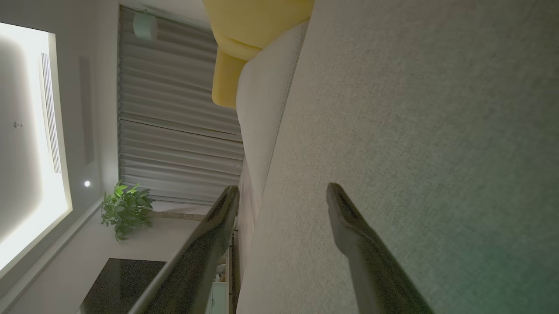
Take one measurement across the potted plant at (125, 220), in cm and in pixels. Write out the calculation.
Actual span ≈ 79.1 cm
Opposite edges: (124, 240), (128, 186)
Apparent span = √((128 − 124)² + (240 − 186)²) = 54 px
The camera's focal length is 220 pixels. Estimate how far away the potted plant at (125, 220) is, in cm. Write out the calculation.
Depth = focal length × actual span / apparent span = 220 × 79.1 / 54 = 322.3 cm
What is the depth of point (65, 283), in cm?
226.0
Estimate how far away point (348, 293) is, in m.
0.160
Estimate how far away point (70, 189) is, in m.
2.891
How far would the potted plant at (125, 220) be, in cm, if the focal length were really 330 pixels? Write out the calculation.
Depth = focal length × actual span / apparent span = 330 × 79.1 / 54 = 483.4 cm
